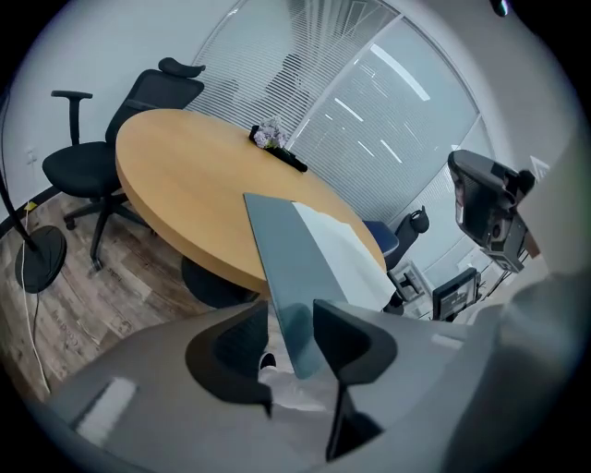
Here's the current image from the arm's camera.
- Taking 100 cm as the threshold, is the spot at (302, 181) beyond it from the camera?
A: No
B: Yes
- A
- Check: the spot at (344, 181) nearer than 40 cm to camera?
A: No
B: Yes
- A
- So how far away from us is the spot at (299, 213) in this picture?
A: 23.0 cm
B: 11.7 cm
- A
